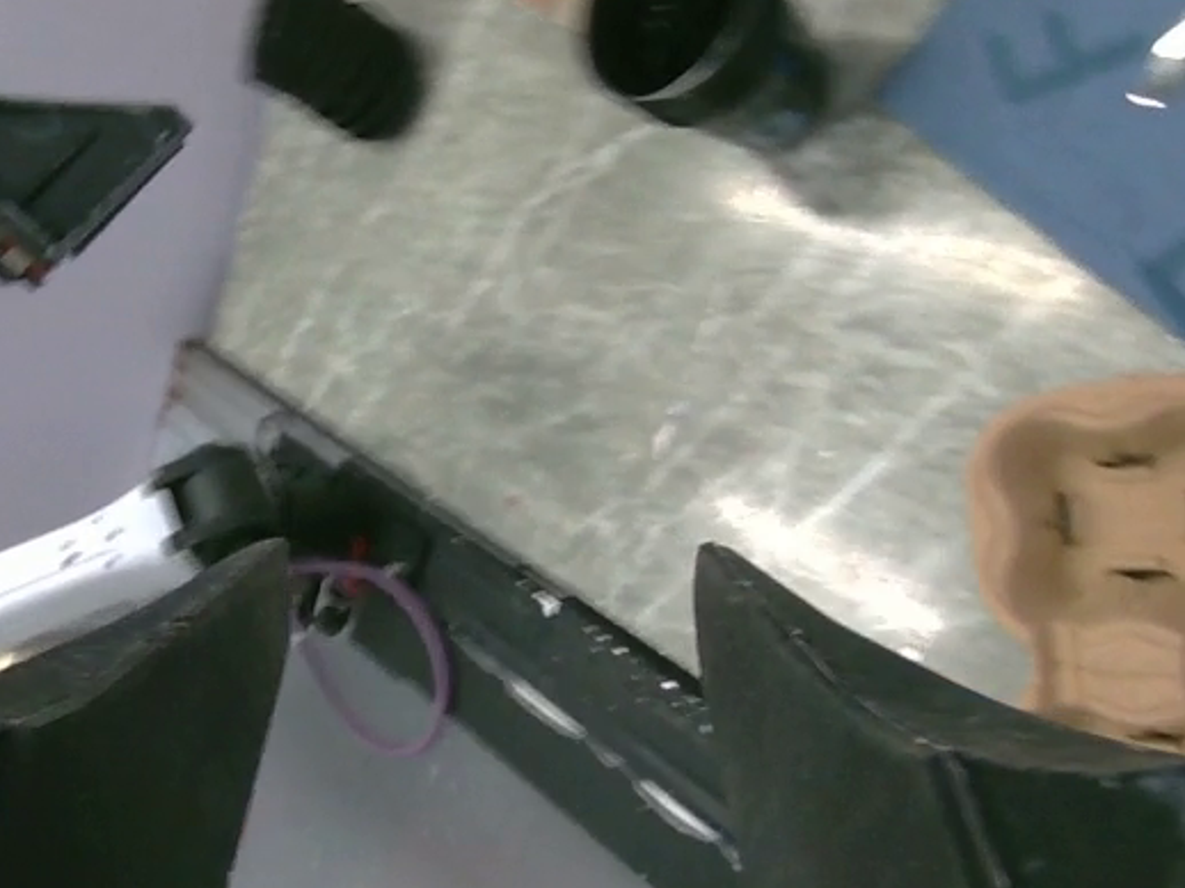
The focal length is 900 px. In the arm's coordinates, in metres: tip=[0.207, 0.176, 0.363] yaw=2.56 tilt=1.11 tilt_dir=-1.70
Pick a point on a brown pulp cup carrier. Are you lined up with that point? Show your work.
Brown pulp cup carrier: pixel (1101, 481)
Spot straight below the gripper: (976, 536)
Offset right in the picture ~ 0.038 m
Offset up in the picture ~ 0.021 m
Picture right, in the arm's axes = (cos(yaw), sin(yaw)) = (cos(2.56), sin(2.56)) = (-0.836, 0.549)
Picture up, in the arm's axes = (-sin(yaw), cos(yaw)) = (-0.549, -0.836)
Move = offset right * picture right + offset up * picture up = 0.038 * (-0.836, 0.549) + 0.021 * (-0.549, -0.836) = (-0.043, 0.003) m
Target = tip + move = (0.207, 0.176) + (-0.043, 0.003) = (0.164, 0.179) m
Distance to move = sqrt((-0.043)**2 + 0.003**2) = 0.043 m
Lined up (within 0.02 m)? 0.043 >= 0.02, so no
